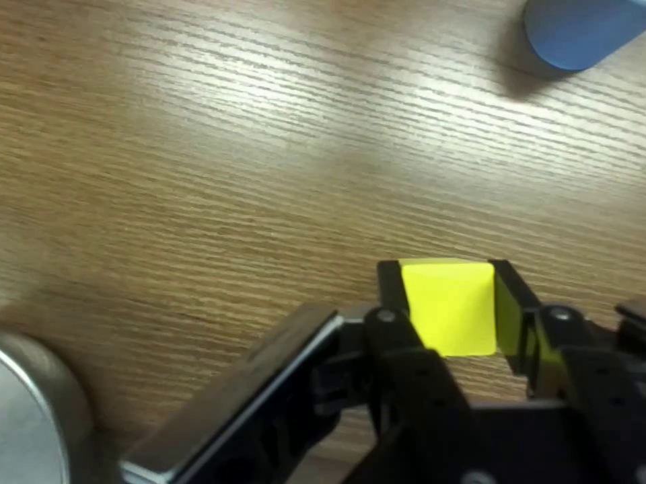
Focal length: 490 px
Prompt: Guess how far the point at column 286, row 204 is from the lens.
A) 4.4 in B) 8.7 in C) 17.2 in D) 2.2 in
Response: B)

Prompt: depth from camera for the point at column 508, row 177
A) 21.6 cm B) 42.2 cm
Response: A)

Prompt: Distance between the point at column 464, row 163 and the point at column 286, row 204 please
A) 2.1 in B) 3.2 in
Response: B)

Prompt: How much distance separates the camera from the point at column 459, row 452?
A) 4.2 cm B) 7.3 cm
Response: B)

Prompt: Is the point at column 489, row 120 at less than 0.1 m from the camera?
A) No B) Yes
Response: A)

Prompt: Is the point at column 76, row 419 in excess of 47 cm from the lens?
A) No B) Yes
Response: A)

